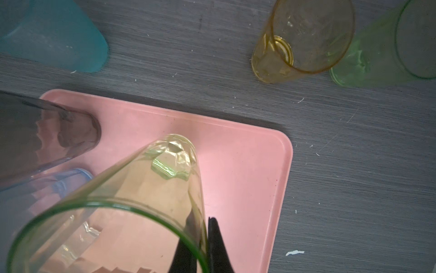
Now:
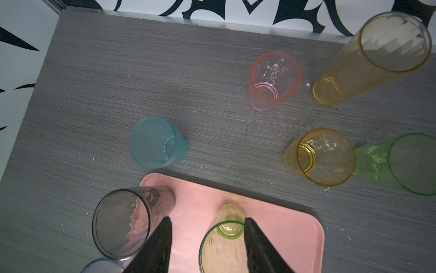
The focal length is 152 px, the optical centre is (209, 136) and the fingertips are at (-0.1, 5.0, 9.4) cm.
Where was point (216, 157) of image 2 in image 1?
[157, 62]
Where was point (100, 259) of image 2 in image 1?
out of view
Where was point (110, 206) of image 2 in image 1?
out of view
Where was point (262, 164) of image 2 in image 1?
[223, 71]
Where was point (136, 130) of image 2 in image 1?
out of view
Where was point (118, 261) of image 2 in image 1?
out of view
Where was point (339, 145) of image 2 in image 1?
[331, 12]
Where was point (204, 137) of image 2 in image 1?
[136, 32]
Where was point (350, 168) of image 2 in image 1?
[342, 47]
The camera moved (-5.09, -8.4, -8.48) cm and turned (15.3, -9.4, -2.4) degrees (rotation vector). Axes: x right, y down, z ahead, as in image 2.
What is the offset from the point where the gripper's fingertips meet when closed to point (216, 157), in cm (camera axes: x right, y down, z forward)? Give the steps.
In image 1: (157, 62)
Lens distortion: small, but non-square pixels can throw off triangulation
Estimated depth: about 34.3 cm
Right of the camera: about 1.5 cm
Down from the camera: about 4.2 cm
Offset = (right, down, depth) - fingertips = (1.5, 4.2, 34.3) - (-0.1, 5.0, 9.4) = (1.6, -0.8, 24.9) cm
If I closed now, would that point be between the fingertips? no
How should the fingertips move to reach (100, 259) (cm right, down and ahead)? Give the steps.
In image 1: out of view, so can't triangulate
Estimated depth: about 20.1 cm
Right of the camera: about -14.5 cm
Down from the camera: about 15.2 cm
Offset = (right, down, depth) - fingertips = (-14.5, 15.2, 20.1) - (-0.1, 5.0, 9.4) = (-14.4, 10.2, 10.7) cm
If I closed now, would that point be between the fingertips? no
